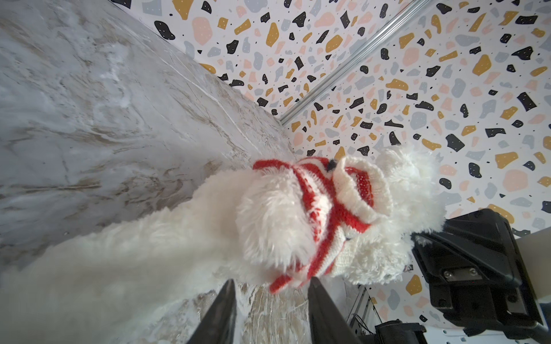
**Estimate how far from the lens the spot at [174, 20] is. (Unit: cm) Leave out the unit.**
46.4

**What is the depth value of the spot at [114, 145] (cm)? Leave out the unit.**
24.3

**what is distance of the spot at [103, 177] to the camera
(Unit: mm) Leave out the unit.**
216

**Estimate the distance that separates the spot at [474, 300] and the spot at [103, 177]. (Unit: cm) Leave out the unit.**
39.6

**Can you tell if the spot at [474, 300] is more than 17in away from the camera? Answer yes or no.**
No.

